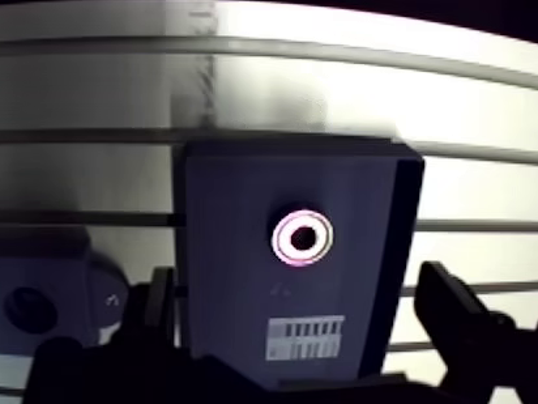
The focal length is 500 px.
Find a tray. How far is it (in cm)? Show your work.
Location: (227, 230)
Opposite edges: (176, 262), (405, 262)
Size in pixels = 405 - 176 = 229 px
True size ≈ 13.6 cm
Depth = focal length * true size / size in pixels = 500 * 13.6 / 229 = 29.7 cm
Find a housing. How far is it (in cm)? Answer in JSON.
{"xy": [31, 302], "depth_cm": 29.0}
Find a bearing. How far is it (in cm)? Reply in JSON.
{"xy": [302, 237], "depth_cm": 28.5}
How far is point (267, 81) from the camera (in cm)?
25.5
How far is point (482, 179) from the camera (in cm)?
28.2
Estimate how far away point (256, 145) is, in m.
0.26
